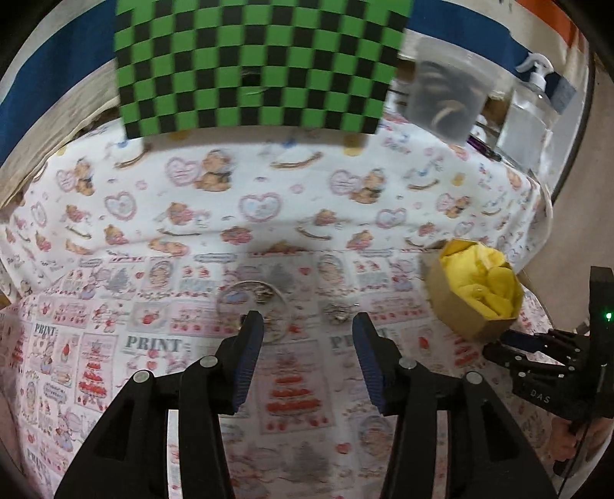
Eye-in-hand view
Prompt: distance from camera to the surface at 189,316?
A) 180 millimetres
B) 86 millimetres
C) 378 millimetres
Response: A)

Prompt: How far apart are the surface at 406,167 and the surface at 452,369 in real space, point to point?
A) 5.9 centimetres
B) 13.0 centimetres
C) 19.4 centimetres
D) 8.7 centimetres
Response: C)

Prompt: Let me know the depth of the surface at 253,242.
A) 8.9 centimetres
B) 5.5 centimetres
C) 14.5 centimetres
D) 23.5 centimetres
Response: D)

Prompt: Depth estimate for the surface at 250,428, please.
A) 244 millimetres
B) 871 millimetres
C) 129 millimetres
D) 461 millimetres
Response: C)

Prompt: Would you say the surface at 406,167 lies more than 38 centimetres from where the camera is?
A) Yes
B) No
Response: B)

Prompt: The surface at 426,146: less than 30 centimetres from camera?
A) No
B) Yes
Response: B)

